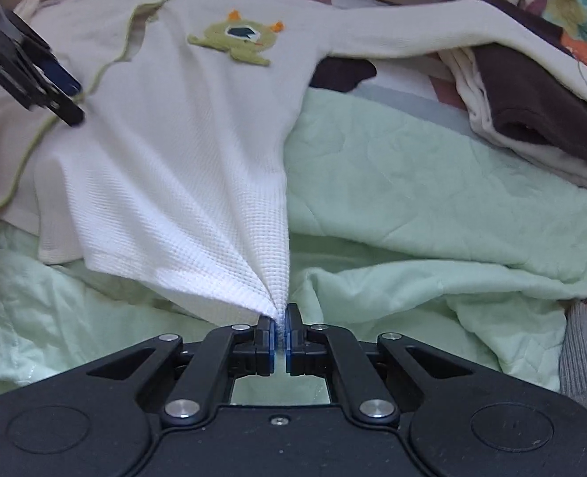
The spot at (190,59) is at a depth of 317 mm.
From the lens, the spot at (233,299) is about 137 mm away.
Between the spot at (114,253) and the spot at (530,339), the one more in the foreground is the spot at (114,253).
